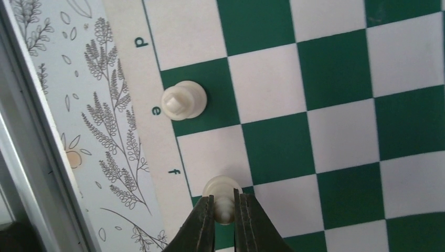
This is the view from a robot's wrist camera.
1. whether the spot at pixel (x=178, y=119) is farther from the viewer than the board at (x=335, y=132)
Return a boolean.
False
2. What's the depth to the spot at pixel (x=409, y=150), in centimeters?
12.7 cm
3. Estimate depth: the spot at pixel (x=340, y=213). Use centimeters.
13.4 cm
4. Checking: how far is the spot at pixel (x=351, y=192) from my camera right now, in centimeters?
13.2 cm
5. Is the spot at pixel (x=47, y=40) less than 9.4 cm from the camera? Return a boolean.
False
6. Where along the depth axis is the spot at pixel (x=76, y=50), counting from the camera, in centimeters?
12.1 cm
